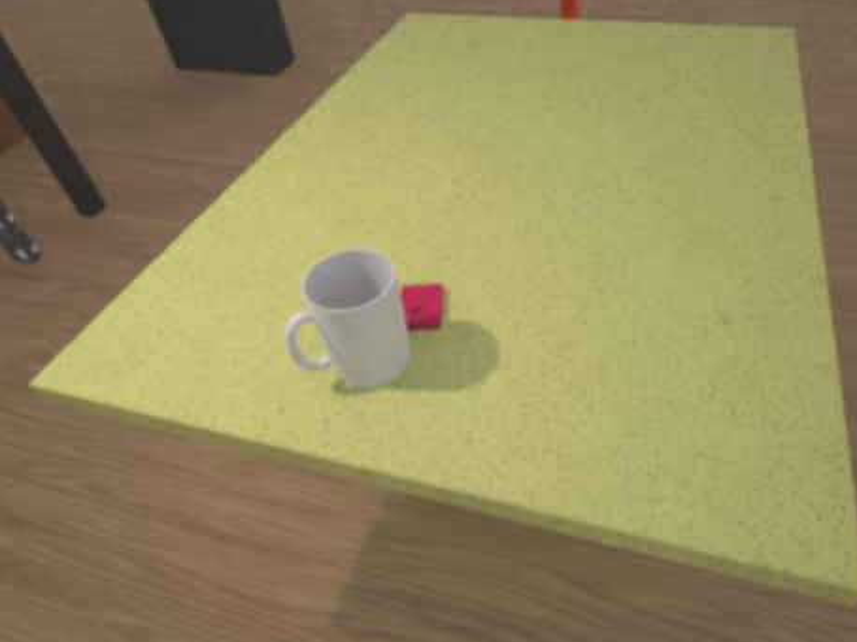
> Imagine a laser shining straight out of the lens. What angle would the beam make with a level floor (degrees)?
about 45 degrees
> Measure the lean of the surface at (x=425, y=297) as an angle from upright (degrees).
about 89 degrees
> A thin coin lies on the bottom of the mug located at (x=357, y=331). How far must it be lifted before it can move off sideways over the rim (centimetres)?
about 10cm
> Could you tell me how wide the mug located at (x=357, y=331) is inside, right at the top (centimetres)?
about 8cm
